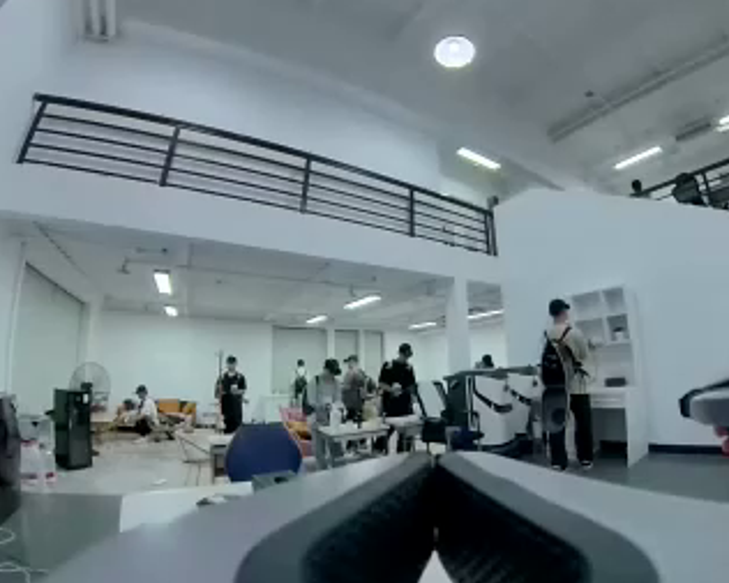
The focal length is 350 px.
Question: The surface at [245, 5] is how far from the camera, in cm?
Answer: 350.7 cm

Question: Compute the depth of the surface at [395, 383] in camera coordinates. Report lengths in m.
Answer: 4.094 m

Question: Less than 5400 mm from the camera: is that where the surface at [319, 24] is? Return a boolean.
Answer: True

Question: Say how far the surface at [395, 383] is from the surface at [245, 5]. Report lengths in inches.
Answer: 195.0 in

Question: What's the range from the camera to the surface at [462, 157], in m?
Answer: 5.425 m

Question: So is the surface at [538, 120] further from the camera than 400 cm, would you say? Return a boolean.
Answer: True

